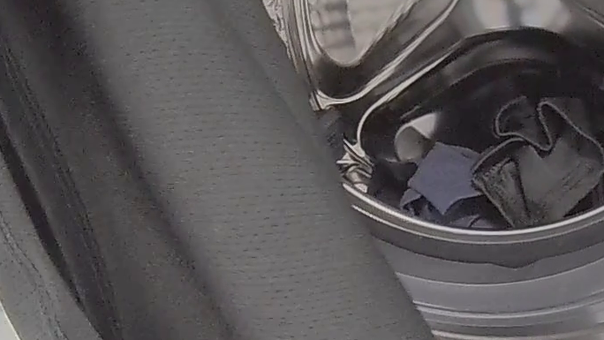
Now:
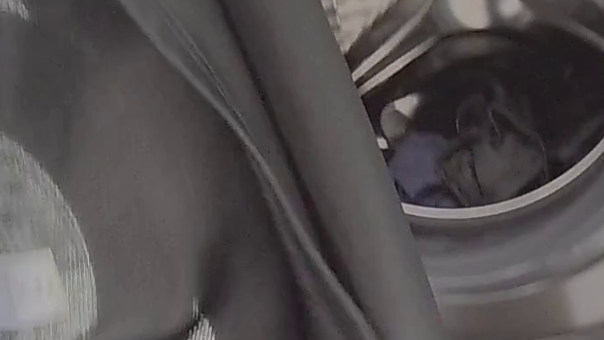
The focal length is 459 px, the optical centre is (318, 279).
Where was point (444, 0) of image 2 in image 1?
[470, 1]
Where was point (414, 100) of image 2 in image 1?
[434, 118]
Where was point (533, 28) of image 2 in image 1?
[571, 32]
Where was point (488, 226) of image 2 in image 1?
[542, 250]
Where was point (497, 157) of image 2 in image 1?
[547, 167]
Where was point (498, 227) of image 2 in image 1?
[555, 251]
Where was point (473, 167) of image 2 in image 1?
[518, 178]
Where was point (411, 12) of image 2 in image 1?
[434, 14]
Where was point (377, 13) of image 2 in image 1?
[394, 17]
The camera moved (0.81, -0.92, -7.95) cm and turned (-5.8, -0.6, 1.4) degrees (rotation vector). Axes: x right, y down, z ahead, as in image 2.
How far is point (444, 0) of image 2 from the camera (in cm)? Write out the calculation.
Match in image 1: (470, 1)
Lens distortion: too large to triangulate
Depth by eye ≈ 42.8 cm
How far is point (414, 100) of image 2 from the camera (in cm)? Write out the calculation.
Match in image 1: (434, 118)
Lens distortion: too large to triangulate
Depth by eye ≈ 52.0 cm
